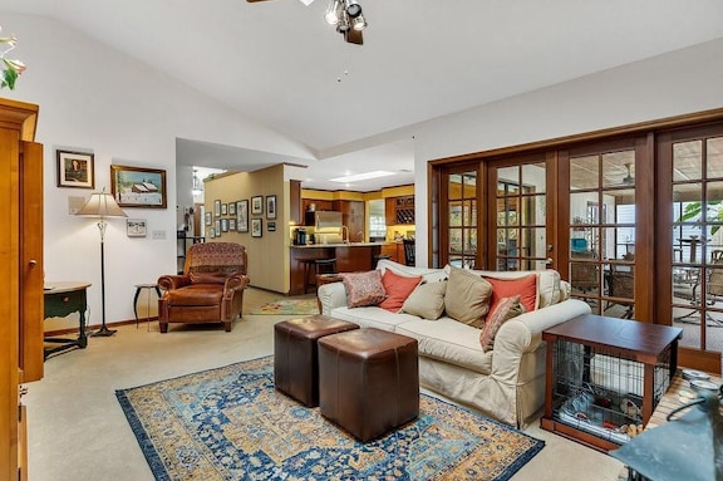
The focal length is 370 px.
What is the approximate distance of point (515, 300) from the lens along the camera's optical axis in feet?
7.77

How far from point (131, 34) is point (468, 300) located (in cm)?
454

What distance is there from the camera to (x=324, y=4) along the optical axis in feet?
10.7

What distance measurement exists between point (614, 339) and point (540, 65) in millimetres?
2520

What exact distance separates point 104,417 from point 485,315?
103 inches

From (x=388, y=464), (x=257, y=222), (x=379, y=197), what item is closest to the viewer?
(x=388, y=464)

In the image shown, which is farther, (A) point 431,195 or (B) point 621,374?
(A) point 431,195

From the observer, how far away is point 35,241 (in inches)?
40.7

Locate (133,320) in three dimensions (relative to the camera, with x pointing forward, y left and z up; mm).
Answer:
(4771, 2852, -1009)

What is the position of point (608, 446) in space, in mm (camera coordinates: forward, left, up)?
(1914, -1287, -1073)

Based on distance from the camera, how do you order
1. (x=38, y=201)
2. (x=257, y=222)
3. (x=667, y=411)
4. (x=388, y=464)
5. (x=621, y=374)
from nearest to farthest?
(x=38, y=201), (x=667, y=411), (x=388, y=464), (x=621, y=374), (x=257, y=222)

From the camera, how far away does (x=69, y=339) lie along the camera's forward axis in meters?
3.99

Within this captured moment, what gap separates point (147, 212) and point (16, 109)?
4419 millimetres

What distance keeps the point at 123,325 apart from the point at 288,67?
367 cm

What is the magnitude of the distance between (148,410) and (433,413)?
182 centimetres

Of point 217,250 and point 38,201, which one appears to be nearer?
point 38,201

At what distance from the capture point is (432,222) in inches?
185

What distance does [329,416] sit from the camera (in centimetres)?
222

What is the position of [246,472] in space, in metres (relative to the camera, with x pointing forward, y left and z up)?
(1.79, 0.54, -1.10)

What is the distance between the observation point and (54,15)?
13.4 ft

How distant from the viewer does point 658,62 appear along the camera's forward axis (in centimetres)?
292

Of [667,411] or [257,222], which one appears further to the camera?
[257,222]

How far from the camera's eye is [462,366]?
242 cm
